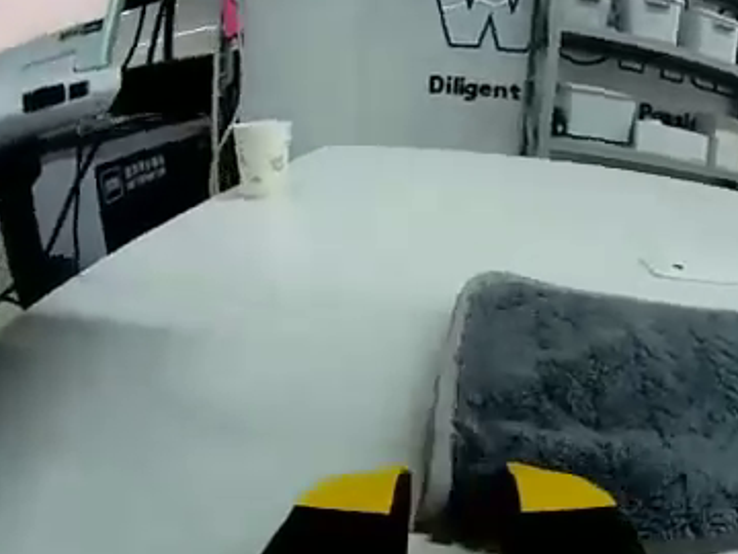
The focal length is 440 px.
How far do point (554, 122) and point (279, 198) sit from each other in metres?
2.031

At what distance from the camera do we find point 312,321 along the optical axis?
0.238 meters

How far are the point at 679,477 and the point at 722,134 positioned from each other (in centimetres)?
264.0

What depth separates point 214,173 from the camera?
2.393 metres

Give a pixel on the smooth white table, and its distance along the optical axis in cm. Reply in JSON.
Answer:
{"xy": [238, 319], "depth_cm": 23.9}

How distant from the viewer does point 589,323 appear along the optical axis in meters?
0.201

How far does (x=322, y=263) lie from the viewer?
31.3cm

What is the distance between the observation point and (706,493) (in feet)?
0.313

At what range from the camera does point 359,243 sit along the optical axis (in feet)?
1.152

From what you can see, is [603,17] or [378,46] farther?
[378,46]

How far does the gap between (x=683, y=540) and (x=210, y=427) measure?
0.580ft

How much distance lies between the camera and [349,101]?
7.991 ft

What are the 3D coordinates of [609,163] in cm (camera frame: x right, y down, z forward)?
(141.9, -69.6, 224.2)

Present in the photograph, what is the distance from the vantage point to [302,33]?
7.419 feet

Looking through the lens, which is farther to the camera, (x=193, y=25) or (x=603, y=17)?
(x=193, y=25)

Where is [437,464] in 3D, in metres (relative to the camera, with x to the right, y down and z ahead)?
(0.019, 0.058, 0.124)

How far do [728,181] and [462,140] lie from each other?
180.1cm

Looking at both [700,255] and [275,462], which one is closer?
[275,462]
